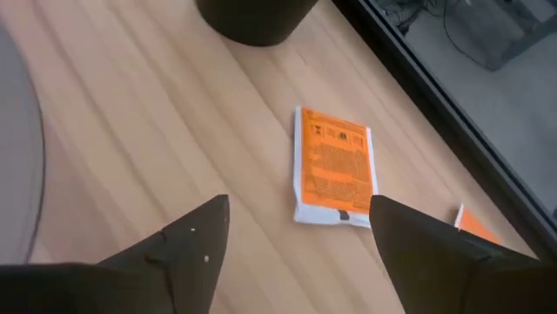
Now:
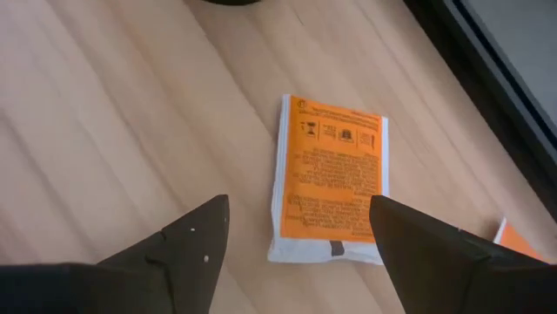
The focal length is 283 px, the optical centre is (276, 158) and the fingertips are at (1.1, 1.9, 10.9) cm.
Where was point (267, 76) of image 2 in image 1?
[283, 94]
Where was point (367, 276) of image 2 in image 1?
[366, 238]
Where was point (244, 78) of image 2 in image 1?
[267, 95]
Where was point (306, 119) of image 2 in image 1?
[314, 123]
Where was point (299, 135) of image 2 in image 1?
[310, 133]
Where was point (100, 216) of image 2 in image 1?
[169, 188]
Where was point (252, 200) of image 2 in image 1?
[278, 179]
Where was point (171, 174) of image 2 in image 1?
[219, 160]
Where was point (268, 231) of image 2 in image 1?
[292, 200]
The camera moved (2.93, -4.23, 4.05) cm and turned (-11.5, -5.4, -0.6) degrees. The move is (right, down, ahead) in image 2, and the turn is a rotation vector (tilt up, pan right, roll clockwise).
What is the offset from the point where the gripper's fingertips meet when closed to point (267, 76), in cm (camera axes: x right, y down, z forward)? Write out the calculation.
In image 1: (283, 94)
Lens distortion: small
Without the rotation = (283, 94) rotated by (11.5, 5.4, 0.6) degrees = (312, 30)
Disparity in y = 30 - 76 = -46 px
Pixels from centre = 30 - 158 = -128 px
Depth = (focal length * move down - pixels from centre * move ahead) / disparity = (283 * (-4.23) - (-128) * 4.05) / (-46) = (-1197.09 - (-518.4)) / (-46) = -678.69 / (-46) = 14.8 cm
Right of the camera = (x - centre x) * depth / focal length = (267 - 276) * 14.8 / 283 = -0.5 cm
Down from the camera = (y - centre y) * depth / focal length = (76 - 158) * 14.8 / 283 = -4.3 cm
Offset = (right, down, depth) - fingertips = (-0.5, -4.3, 14.8) - (1.1, 1.9, 10.9) = (-1.6, -6.2, 3.9) cm
Between the fingers? no
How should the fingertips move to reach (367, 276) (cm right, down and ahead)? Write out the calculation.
In image 1: (366, 238)
Lens distortion: small
Without the rotation = (366, 238) rotated by (11.5, 5.4, 0.6) degrees = (392, 182)
Disparity in y = 182 - 276 = -94 px
Pixels from centre = 182 - 158 = 24 px
Depth = (focal length * move down - pixels from centre * move ahead) / disparity = (283 * (-4.23) - 24 * 4.05) / (-94) = (-1197.09 - 97.2) / (-94) = -1294.29 / (-94) = 13.8 cm
Right of the camera = (x - centre x) * depth / focal length = (367 - 276) * 13.8 / 283 = 4.4 cm
Down from the camera = (y - centre y) * depth / focal length = (276 - 158) * 13.8 / 283 = 5.8 cm
Offset = (right, down, depth) - fingertips = (4.4, 5.8, 13.8) - (1.1, 1.9, 10.9) = (3.3, 3.9, 2.9) cm
Between the fingers? no
